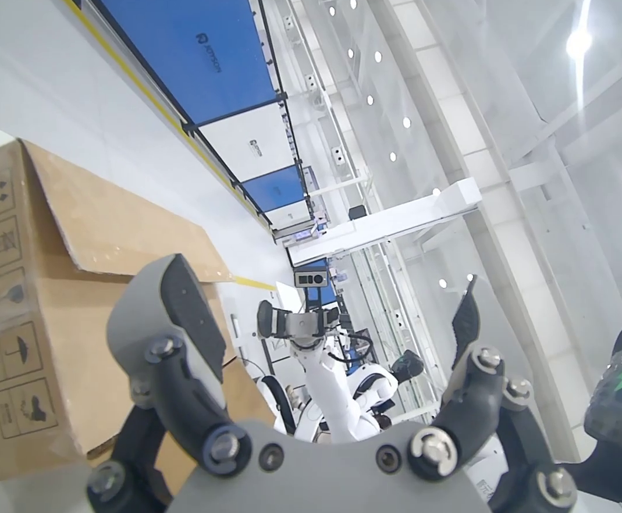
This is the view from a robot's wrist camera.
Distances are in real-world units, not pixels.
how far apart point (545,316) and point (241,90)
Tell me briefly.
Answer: The estimated distance from point (241,90) to point (545,316) is 219.7 inches.
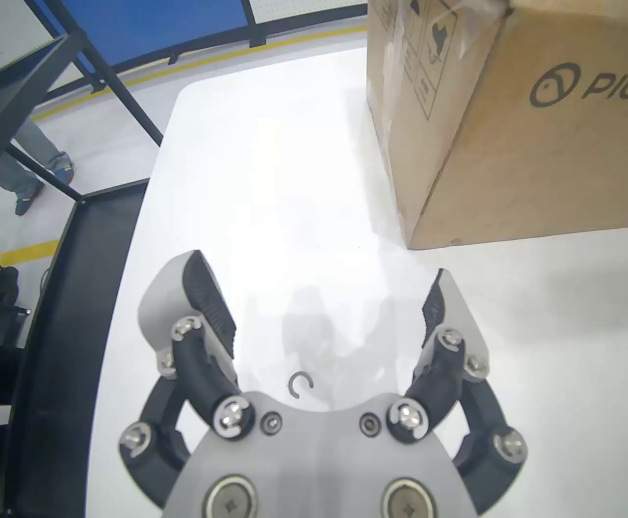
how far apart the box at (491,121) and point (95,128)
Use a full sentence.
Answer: The estimated distance from point (95,128) to the box at (491,121) is 86.4 inches.
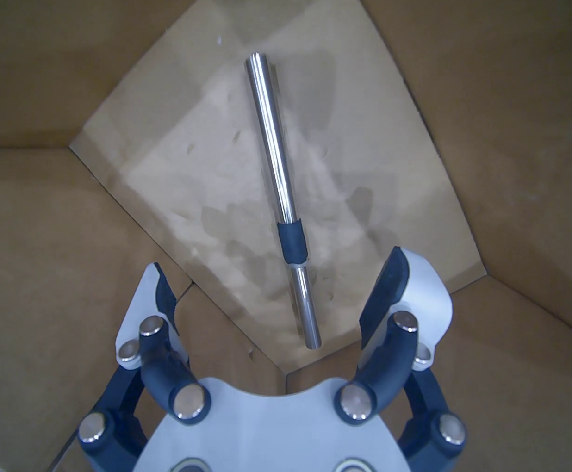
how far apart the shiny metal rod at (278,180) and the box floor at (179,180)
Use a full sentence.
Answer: The estimated distance from the box floor at (179,180) to the shiny metal rod at (278,180) is 3.0 inches.
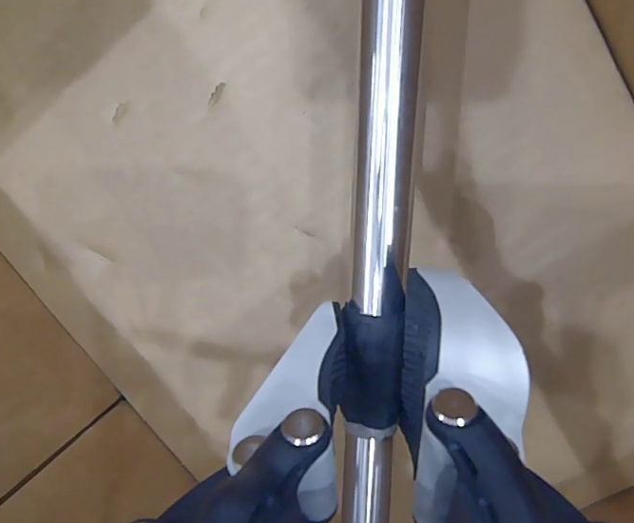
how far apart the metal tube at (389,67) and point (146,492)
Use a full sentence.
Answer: The estimated distance from point (146,492) to the metal tube at (389,67) is 6.8 inches.
